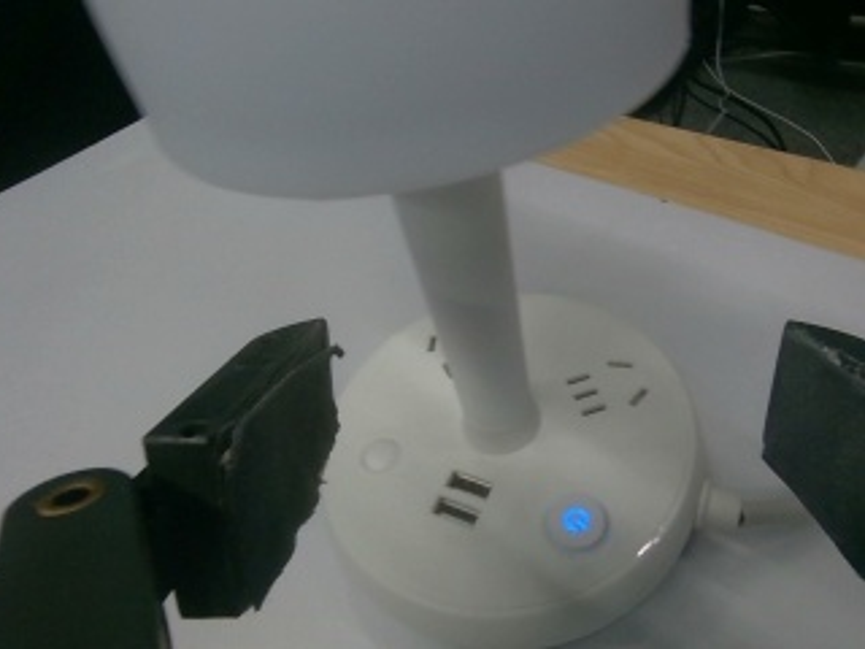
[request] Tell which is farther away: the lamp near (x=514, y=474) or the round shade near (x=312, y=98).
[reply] Given the lamp near (x=514, y=474) and the round shade near (x=312, y=98), the farther one from the lens is the lamp.
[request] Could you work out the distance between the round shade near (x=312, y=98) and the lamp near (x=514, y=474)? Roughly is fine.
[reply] As the crow flies, the round shade near (x=312, y=98) to the lamp near (x=514, y=474) is 0.13 m.
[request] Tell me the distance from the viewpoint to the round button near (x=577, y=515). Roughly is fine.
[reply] From the lens, the round button near (x=577, y=515) is about 0.16 m away.
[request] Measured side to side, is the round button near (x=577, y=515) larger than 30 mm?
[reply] no
